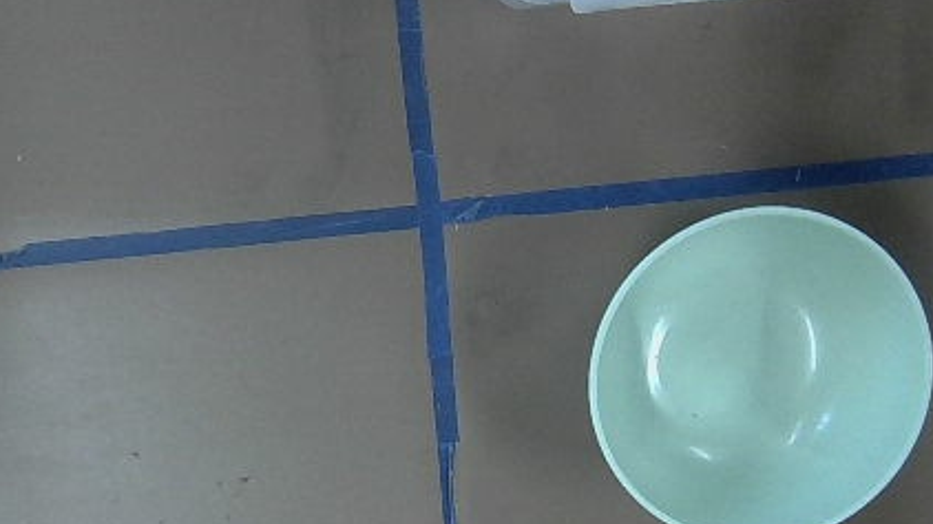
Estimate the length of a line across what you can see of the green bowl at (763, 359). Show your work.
Actual size ≈ 13.5 cm
Opposite edges: (637, 500), (884, 253)
Size in pixels = √((884 − 637)² + (500 − 253)²) = 349 px
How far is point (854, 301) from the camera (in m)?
0.42
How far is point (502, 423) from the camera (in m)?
0.46
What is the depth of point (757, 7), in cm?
43.1
